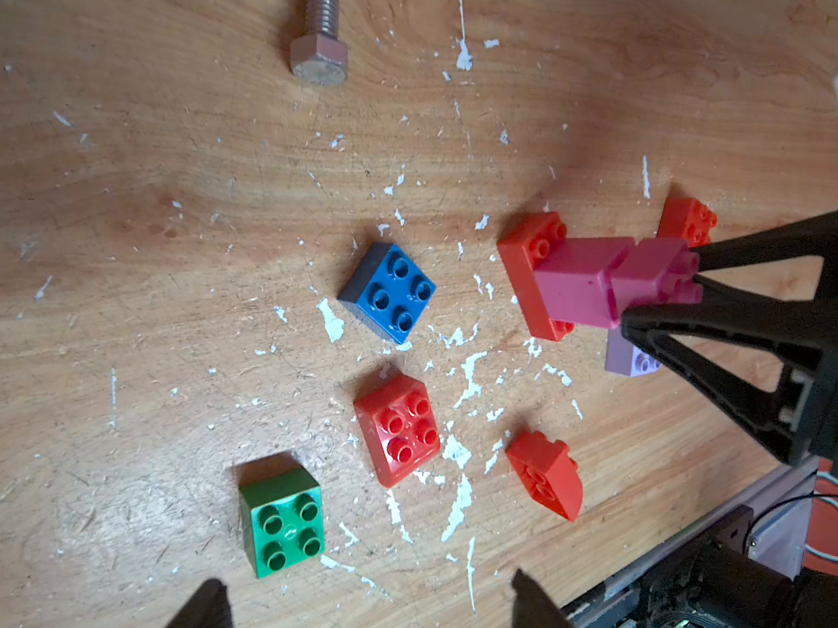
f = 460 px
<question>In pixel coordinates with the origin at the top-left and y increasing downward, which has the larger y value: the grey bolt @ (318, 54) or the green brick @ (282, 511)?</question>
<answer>the green brick</answer>
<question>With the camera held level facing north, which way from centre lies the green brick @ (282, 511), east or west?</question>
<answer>west</answer>
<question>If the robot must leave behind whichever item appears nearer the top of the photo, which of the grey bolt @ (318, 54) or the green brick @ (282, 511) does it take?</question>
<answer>the green brick</answer>
